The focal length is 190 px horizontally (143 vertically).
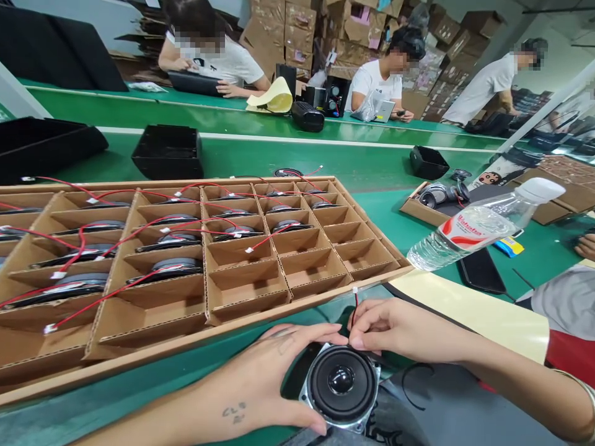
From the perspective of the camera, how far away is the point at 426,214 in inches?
15.14

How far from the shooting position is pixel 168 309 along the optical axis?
0.856 ft

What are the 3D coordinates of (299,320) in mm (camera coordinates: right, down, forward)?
(6, 165, 248)

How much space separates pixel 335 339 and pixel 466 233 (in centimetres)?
22.4

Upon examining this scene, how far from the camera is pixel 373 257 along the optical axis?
288mm

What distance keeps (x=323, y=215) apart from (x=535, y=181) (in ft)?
0.879

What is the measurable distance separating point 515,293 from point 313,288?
39.1 centimetres

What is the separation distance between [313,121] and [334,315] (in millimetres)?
939

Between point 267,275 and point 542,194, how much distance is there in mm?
335

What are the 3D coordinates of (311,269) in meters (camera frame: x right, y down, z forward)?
(0.024, 0.096, 0.298)

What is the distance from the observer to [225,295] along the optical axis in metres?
0.270

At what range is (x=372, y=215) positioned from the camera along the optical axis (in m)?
0.430

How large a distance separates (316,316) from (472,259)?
37.1 cm

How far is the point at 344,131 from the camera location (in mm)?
1363

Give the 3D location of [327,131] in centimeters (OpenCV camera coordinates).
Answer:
(21.8, -83.1, 130.0)

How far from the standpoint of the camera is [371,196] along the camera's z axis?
472 mm

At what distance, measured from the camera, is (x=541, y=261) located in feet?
1.135

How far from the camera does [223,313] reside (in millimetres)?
198
